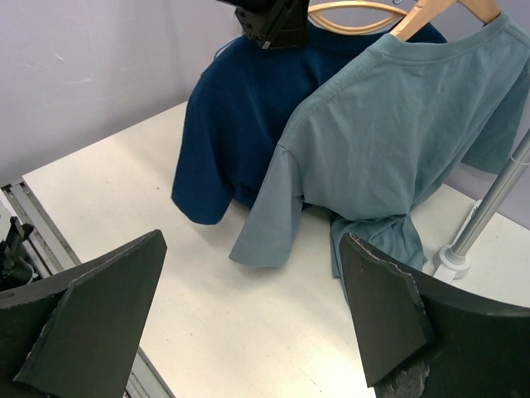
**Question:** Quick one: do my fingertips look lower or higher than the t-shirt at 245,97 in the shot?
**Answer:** In the shot, the fingertips appear lower than the t-shirt at 245,97.

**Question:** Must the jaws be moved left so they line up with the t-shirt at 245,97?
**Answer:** yes

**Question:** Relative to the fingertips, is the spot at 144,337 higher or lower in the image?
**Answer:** The spot at 144,337 is lower in the image.

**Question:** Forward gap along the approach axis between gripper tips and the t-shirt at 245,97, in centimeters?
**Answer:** Around 29.2 centimeters to go.

